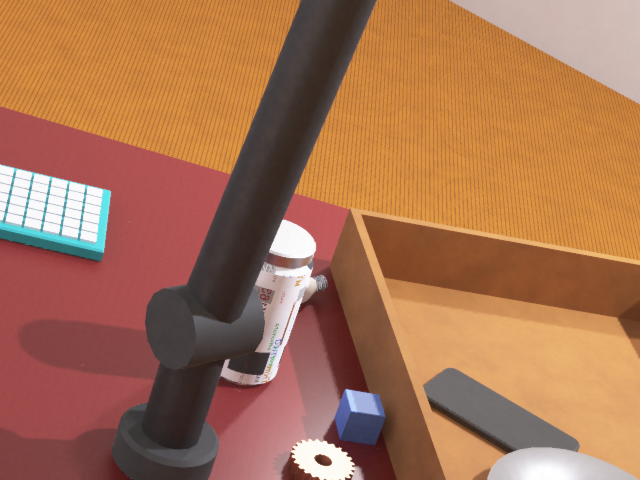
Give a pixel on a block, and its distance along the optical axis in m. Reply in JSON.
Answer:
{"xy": [359, 417], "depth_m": 1.589}

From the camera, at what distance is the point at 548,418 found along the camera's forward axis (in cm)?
173.6

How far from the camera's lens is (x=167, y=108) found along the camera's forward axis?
4.152 m

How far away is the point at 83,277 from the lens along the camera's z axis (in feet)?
5.611

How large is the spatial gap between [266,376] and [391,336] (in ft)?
0.413

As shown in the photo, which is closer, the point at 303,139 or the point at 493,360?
the point at 303,139

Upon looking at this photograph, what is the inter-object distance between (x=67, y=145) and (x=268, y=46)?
276.3cm

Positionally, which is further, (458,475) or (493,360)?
(493,360)

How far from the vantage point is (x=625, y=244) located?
425.9 centimetres

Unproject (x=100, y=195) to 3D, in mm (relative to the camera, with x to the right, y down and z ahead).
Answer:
(-232, -47, 1827)

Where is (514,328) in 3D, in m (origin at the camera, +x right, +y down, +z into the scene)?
(0.211, 0.096, 1.875)

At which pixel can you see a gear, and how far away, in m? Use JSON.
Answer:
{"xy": [319, 462], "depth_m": 1.553}

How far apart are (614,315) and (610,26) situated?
327.8 cm

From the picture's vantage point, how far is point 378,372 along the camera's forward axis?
65.73 inches

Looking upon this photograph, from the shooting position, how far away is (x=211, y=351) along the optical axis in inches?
54.87

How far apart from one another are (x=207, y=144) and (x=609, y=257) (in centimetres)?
221.5

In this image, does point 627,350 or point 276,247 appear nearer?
point 276,247

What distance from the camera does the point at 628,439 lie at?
174.7 cm

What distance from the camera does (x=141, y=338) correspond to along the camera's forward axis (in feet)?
5.406
